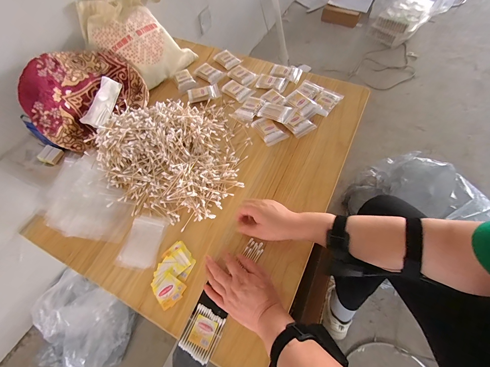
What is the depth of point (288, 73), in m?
0.746
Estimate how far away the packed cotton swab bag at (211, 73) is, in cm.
77.2
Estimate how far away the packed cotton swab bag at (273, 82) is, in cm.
72.9
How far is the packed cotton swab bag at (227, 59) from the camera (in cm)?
80.2
